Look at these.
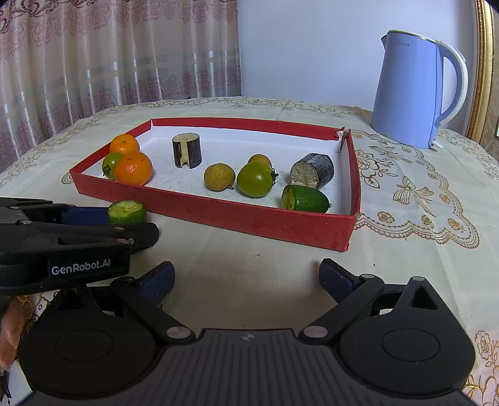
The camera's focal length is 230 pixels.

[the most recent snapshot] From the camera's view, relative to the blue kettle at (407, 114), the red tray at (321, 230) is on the left.
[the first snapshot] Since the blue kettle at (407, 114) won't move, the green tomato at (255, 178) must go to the right in the image to meet it.
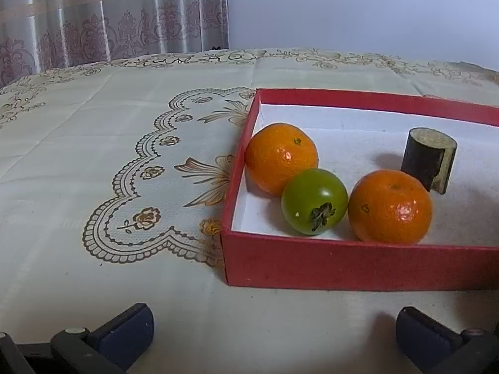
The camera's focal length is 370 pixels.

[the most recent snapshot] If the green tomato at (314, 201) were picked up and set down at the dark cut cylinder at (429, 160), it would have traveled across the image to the right.
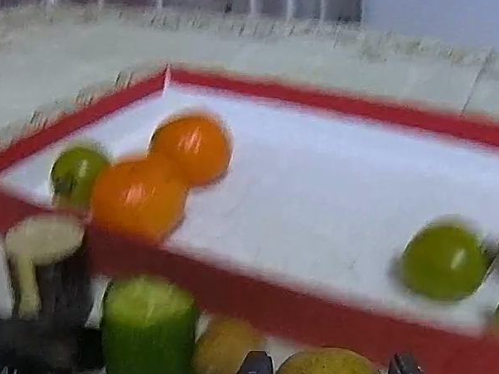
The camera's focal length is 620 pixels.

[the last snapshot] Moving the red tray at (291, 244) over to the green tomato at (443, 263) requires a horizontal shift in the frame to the right.
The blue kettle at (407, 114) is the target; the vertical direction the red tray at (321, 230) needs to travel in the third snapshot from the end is up.
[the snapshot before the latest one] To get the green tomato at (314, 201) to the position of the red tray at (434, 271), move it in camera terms 5.3 cm to the right, 3.2 cm down and 2.3 cm back.
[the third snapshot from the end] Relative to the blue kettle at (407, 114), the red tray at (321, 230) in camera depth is closer.
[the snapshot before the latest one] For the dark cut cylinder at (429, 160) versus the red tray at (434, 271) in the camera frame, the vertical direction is up.
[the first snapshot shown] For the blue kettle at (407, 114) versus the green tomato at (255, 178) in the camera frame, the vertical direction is up.
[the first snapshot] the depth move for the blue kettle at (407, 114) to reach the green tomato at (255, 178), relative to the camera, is closer
